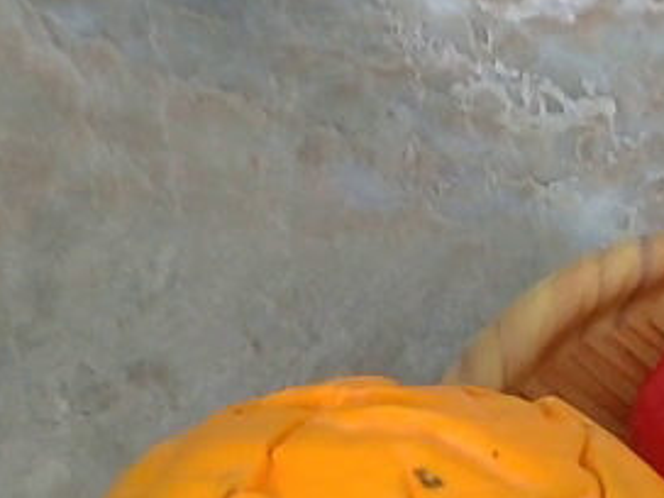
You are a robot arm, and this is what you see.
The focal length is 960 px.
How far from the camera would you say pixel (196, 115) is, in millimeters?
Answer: That's 181 millimeters.
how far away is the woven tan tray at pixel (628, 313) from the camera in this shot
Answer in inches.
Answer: Roughly 6.1 inches from the viewpoint.
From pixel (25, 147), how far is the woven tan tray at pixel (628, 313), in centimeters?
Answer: approx 10.9 centimeters
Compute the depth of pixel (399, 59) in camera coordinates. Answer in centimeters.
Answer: 18.9 centimeters or so.
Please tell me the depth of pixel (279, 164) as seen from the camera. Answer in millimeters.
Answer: Depth: 180 millimeters.
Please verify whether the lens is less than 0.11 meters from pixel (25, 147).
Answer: no
